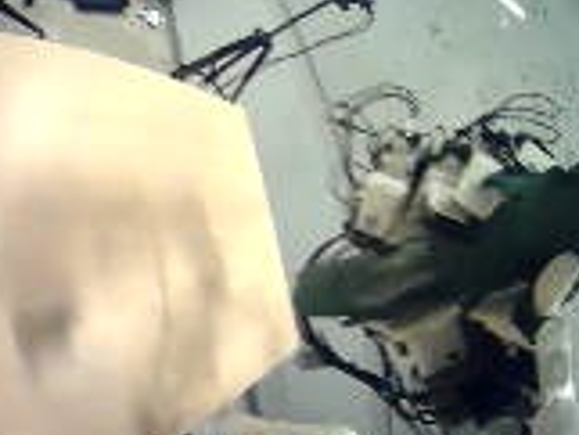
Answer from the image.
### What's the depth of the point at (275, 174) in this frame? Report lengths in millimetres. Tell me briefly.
Approximately 1335 mm.

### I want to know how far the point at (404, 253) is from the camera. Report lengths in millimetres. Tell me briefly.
Its depth is about 130 mm.

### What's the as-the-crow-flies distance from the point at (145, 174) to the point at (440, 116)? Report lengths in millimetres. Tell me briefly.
I get 1067 mm.

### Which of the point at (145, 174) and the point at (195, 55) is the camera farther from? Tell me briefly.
It would be the point at (195, 55).

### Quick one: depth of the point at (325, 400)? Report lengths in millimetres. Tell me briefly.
The camera is 1184 mm from the point at (325, 400).

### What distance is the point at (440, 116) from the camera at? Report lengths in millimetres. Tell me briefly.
Close to 996 mm.

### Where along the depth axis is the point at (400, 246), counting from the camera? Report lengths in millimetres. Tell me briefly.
I'd estimate 133 mm.

